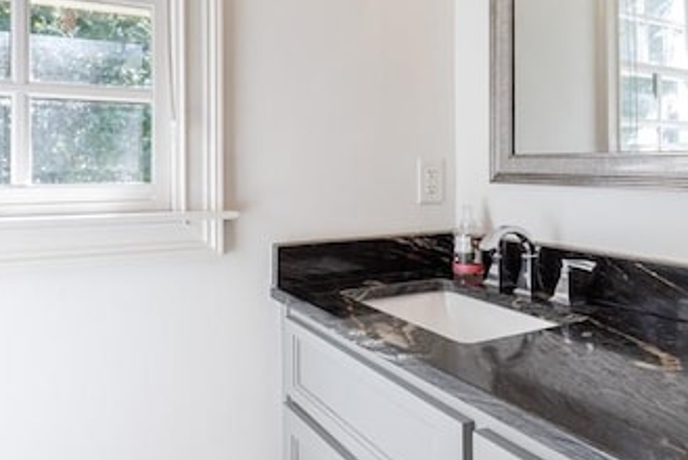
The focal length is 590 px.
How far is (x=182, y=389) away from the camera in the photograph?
1365 millimetres

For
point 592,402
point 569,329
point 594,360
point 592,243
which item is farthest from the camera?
point 592,243

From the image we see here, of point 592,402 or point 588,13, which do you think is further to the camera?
point 588,13

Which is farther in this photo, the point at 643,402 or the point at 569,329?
the point at 569,329

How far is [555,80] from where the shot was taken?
1.31 meters

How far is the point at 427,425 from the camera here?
2.88 feet

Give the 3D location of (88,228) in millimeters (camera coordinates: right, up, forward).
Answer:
(-518, 9, 1222)

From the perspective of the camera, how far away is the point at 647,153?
1.12 m

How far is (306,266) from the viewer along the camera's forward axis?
4.70 feet

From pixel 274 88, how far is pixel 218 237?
37 centimetres

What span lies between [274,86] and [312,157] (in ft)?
0.64

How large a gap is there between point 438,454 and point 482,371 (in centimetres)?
13

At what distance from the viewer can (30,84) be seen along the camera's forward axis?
117cm

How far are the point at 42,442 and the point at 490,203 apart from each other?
1138mm

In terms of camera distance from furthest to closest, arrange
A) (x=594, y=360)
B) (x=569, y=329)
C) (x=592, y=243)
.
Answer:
(x=592, y=243) > (x=569, y=329) > (x=594, y=360)

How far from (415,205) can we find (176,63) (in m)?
0.71

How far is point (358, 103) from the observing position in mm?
1475

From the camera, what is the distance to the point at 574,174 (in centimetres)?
127

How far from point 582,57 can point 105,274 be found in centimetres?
112

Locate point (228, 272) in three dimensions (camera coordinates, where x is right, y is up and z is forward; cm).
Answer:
(-26, -9, 138)

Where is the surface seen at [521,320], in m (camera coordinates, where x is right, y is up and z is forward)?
(0.37, -0.18, 1.23)

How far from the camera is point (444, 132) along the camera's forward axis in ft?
5.28

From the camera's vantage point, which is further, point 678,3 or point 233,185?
point 233,185
